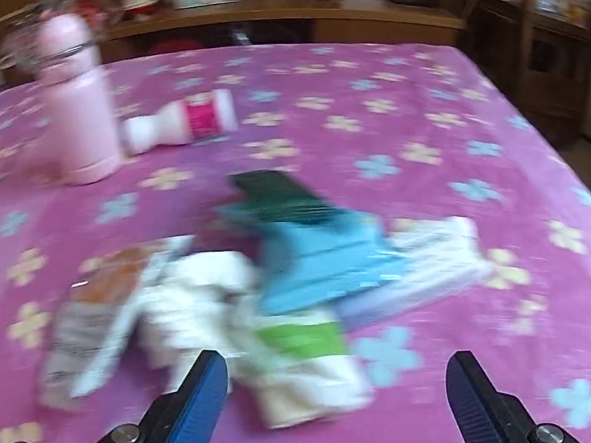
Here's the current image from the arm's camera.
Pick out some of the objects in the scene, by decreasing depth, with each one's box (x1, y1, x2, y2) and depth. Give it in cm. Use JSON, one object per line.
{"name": "white pink plastic bottle", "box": [121, 90, 238, 154], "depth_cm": 34.8}
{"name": "pink thermos bottle", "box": [38, 13, 123, 184], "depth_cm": 26.9}
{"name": "orange silver snack wrapper", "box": [39, 236, 193, 410], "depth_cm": 19.3}

